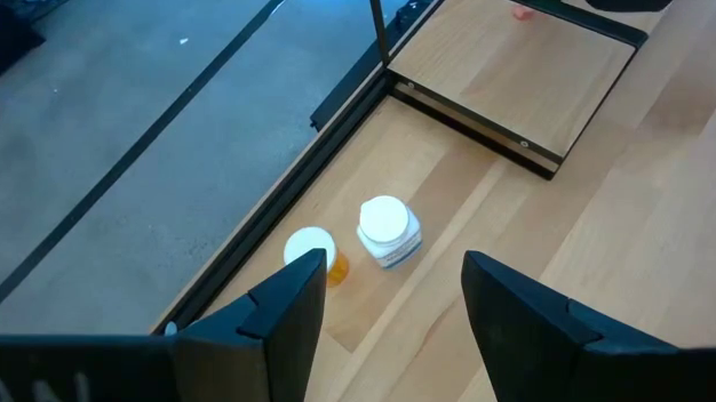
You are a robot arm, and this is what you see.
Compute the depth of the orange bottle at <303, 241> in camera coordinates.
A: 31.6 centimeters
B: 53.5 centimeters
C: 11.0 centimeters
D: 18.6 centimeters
A: 31.6 centimeters
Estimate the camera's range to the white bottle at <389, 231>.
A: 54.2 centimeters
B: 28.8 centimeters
B: 28.8 centimeters
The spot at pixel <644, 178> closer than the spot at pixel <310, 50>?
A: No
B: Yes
B: Yes
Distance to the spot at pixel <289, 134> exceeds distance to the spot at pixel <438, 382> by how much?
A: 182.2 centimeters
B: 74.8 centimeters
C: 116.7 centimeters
C: 116.7 centimeters
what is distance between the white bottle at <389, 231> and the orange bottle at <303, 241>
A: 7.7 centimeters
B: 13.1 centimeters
A: 7.7 centimeters
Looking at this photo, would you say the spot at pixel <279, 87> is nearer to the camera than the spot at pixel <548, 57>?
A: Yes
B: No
B: No
